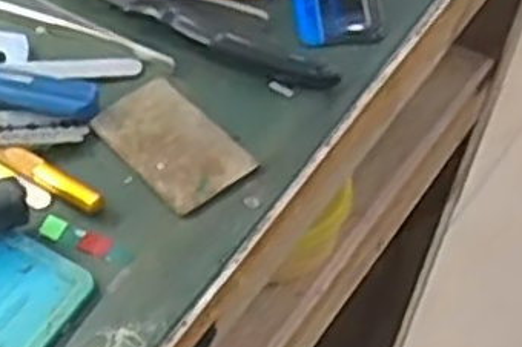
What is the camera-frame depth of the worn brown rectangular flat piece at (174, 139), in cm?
35.0
